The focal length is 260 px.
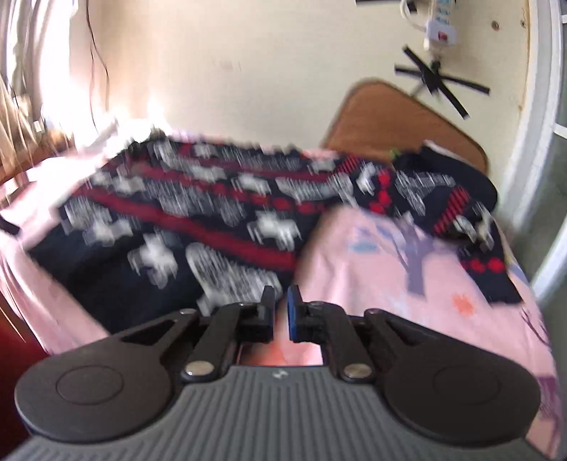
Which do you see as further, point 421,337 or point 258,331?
point 258,331

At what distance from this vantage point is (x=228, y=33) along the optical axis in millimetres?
556

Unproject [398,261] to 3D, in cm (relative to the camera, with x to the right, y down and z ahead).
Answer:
(16.5, 4.4, 35.9)

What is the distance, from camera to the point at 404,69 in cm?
49.2

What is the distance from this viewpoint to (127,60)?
0.662 m

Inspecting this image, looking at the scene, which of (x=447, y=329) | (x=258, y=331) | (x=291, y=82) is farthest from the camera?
(x=291, y=82)

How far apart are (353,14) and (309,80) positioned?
20.7 cm

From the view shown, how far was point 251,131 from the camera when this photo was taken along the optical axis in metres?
0.700

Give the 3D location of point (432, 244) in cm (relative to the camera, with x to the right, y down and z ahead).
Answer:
(24.8, 2.4, 39.6)

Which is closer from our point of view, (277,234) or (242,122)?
(277,234)

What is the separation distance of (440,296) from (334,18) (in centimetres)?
61.2

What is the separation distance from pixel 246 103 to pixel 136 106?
16.87 inches

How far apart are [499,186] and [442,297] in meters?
0.483

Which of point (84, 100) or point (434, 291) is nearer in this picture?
point (434, 291)

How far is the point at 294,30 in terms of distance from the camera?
0.515m

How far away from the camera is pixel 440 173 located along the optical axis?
38.8cm

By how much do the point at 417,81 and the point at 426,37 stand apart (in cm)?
11.5

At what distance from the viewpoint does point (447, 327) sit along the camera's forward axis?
26.4 centimetres

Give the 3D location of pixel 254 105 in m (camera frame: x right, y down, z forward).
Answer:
(-0.076, -0.333, 0.657)

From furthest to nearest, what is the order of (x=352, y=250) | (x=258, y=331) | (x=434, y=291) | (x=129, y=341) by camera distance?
1. (x=352, y=250)
2. (x=434, y=291)
3. (x=258, y=331)
4. (x=129, y=341)

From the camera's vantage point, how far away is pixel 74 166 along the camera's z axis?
0.553 m

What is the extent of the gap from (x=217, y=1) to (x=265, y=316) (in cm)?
78.4

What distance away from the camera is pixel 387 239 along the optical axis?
1.319ft
